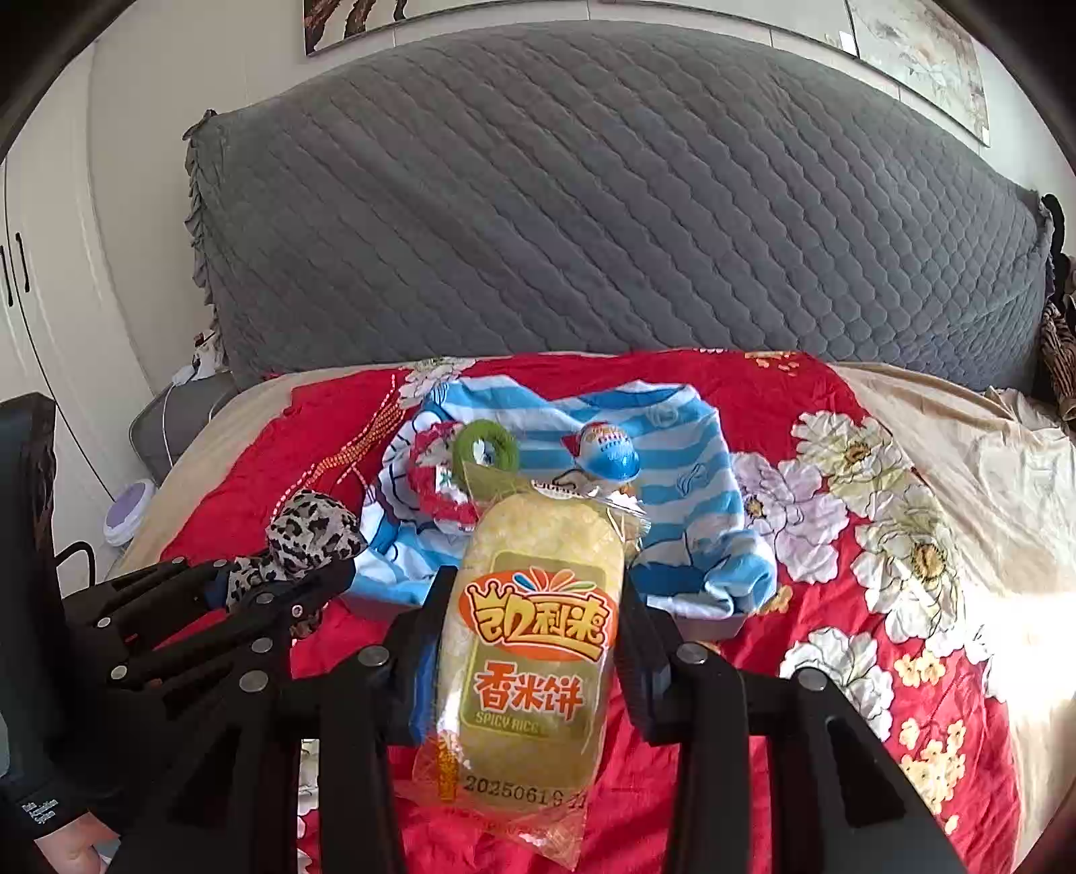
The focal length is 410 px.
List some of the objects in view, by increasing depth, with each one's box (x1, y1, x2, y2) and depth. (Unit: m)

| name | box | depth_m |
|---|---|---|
| blue striped cloth | [350, 376, 776, 619] | 0.262 |
| blue and white egg | [564, 422, 641, 485] | 0.304 |
| green scrunchie | [452, 420, 519, 487] | 0.359 |

